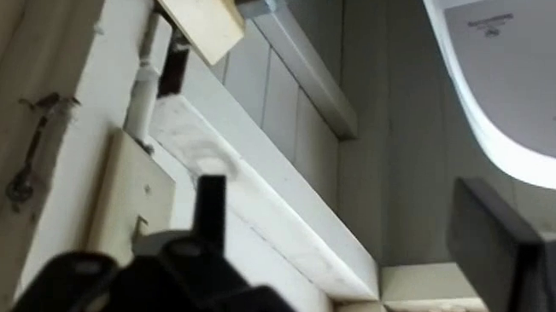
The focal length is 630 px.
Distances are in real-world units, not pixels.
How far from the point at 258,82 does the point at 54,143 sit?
375 mm

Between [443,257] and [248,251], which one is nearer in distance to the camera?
[248,251]

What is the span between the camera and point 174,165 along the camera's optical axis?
1.642 feet

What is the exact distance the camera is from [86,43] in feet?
1.199

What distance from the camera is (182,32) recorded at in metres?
0.453

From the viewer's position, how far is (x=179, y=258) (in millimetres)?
119

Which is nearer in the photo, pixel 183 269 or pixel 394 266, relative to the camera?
pixel 183 269

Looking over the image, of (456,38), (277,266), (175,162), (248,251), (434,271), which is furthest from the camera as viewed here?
(434,271)

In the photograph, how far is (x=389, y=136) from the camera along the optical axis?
87.9 cm

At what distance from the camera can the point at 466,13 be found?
543mm

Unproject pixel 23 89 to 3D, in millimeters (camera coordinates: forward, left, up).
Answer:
(354, 149, 39)

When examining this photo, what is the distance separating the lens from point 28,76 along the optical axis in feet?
1.178

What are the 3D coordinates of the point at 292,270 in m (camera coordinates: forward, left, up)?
(0.675, -0.014, -0.123)

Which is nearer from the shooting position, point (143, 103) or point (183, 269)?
point (183, 269)

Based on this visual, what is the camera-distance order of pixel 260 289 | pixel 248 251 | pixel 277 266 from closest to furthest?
pixel 260 289 → pixel 248 251 → pixel 277 266

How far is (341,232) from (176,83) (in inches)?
11.91

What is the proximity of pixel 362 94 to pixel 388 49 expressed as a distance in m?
0.096

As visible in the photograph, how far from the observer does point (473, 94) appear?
538 mm

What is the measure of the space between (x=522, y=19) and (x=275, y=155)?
0.231 metres

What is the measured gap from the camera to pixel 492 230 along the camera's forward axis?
0.146 metres

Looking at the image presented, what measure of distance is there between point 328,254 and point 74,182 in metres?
0.365

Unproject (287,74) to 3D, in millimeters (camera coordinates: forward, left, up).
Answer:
(753, -10, 98)

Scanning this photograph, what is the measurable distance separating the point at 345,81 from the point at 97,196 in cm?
63.0
